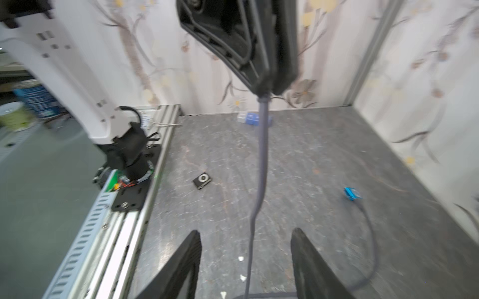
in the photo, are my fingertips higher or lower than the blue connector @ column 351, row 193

Lower.

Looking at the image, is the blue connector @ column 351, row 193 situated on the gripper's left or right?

Right.

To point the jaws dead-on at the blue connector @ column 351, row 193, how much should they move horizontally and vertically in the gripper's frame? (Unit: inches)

10.3 inches to the right and 7.7 inches down.

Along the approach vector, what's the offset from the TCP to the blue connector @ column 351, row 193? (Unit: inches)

Around 10.2 inches.

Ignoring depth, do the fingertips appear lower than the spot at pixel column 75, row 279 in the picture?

No.

